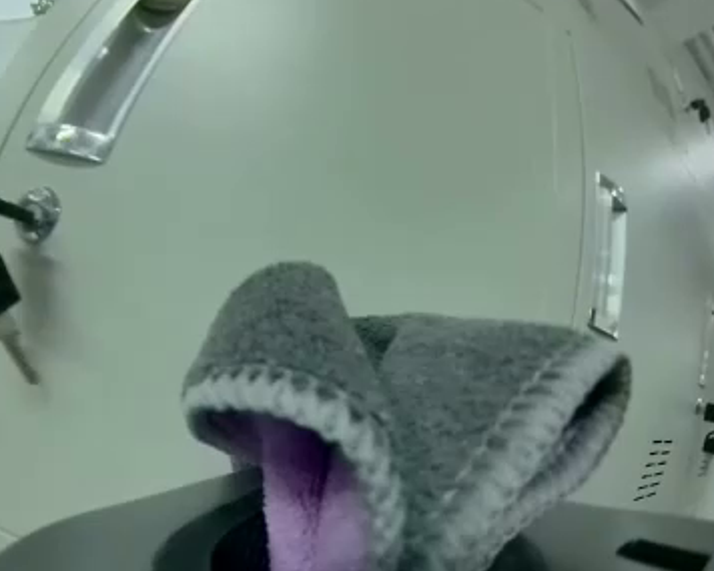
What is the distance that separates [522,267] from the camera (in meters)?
0.14

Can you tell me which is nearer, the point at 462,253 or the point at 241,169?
the point at 241,169

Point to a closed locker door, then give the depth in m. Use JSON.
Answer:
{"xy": [347, 67], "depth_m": 0.123}

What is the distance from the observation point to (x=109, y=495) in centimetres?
7.7

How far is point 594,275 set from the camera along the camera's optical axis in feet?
0.54

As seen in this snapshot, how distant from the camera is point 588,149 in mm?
175

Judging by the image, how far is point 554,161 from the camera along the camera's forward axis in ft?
0.52

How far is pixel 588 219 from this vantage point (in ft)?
0.54

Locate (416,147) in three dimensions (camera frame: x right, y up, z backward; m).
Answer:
(0.026, 0.061, -0.129)

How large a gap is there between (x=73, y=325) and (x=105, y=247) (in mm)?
31

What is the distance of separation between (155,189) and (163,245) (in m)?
0.02

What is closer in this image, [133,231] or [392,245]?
[133,231]

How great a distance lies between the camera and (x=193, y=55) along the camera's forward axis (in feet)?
0.34

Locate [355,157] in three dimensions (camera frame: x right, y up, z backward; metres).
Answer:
(0.000, 0.052, -0.119)

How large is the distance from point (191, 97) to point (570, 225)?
0.657 feet

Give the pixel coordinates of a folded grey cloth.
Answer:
(418, 405)

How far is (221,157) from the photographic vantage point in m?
0.10

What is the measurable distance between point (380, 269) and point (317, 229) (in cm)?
2.8
